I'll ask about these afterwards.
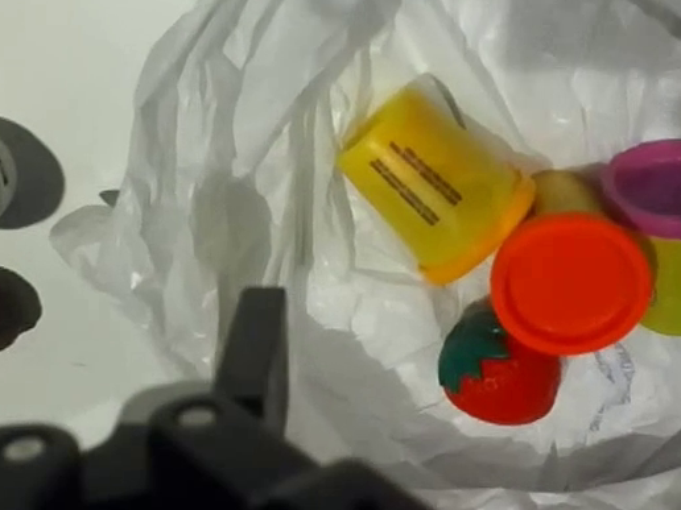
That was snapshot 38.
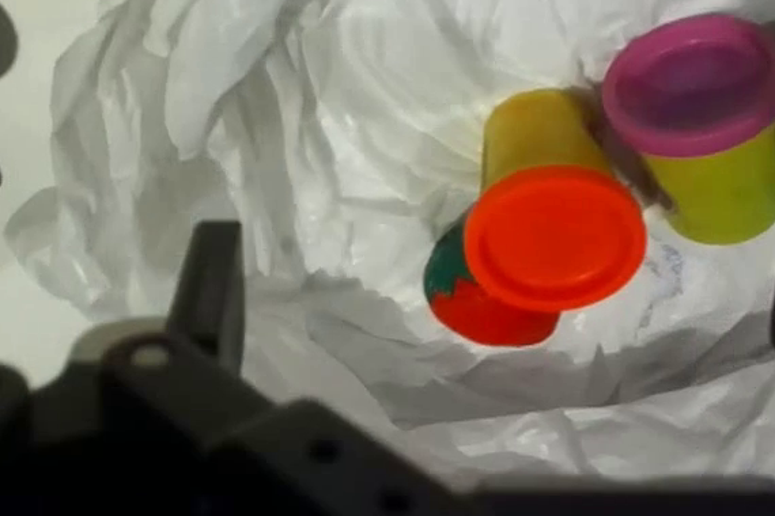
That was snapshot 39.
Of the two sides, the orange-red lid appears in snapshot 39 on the right.
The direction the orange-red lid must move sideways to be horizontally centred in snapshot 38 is left.
